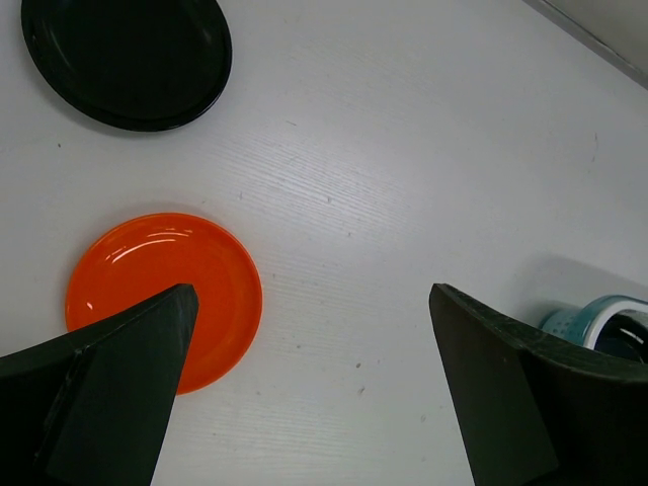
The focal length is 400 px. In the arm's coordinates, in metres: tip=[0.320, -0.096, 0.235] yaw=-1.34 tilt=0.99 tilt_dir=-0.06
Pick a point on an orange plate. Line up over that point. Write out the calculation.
Orange plate: pixel (156, 252)
Where the gripper would land: (221, 276)
Offset right in the picture ≈ -0.054 m
Offset up in the picture ≈ 0.020 m
Picture right, in the arm's axes = (cos(yaw), sin(yaw)) = (cos(-1.34), sin(-1.34)) = (0.229, -0.973)
Picture up, in the arm's axes = (-sin(yaw), cos(yaw)) = (0.973, 0.229)
Move = offset right × picture right + offset up × picture up = -0.054 × (0.229, -0.973) + 0.020 × (0.973, 0.229) = (0.007, 0.057) m
Target = tip + move = (0.320, -0.096) + (0.007, 0.057) = (0.327, -0.039) m
Length of the move = √(0.007² + 0.057²) = 0.057 m
Lined up before the move (within 0.02 m)? 0.057 ≥ 0.02, so no
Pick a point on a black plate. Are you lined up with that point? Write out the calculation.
Black plate: pixel (143, 65)
Where the gripper would land: (221, 276)
Offset right in the picture ≈ -0.067 m
Offset up in the picture ≈ 0.175 m
Picture right, in the arm's axes = (cos(yaw), sin(yaw)) = (cos(-1.34), sin(-1.34)) = (0.229, -0.973)
Picture up, in the arm's axes = (-sin(yaw), cos(yaw)) = (0.973, 0.229)
Move = offset right × picture right + offset up × picture up = -0.067 × (0.229, -0.973) + 0.175 × (0.973, 0.229) = (0.155, 0.105) m
Target = tip + move = (0.320, -0.096) + (0.155, 0.105) = (0.475, 0.009) m
Length of the move = √(0.155² + 0.105²) = 0.187 m
Lined up (within 0.02 m)? 0.187 ≥ 0.02, so no
